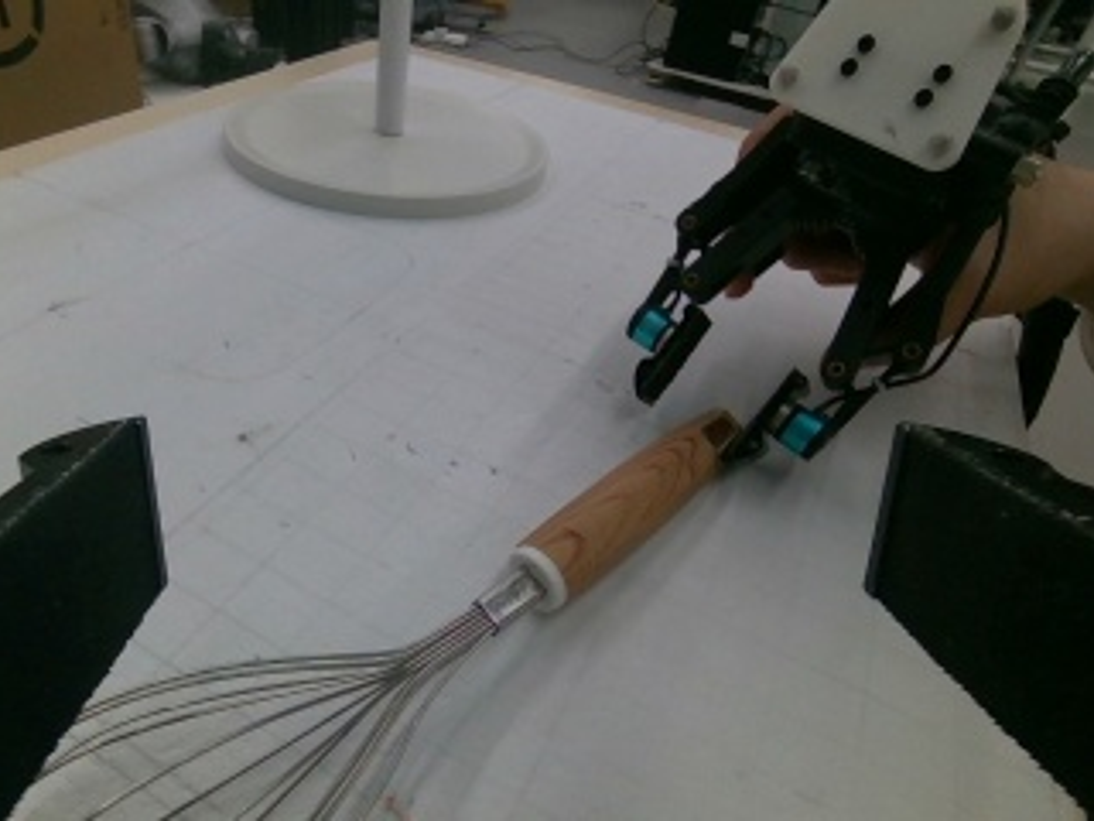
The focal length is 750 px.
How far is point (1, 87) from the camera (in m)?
1.46
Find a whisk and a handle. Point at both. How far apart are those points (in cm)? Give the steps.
Whisk: at (271, 737), depth ≈ 18.3 cm
Handle: at (593, 531), depth ≈ 22.0 cm
Difference across the image ≈ 9.8 cm
Depth difference = 22.0 - 18.3 = 3.7 cm
Distance = √(difference across the image² + depth difference²) = √(9.8² + 3.7²) = 10.5 cm
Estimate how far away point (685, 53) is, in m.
3.01
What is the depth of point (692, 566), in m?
0.24
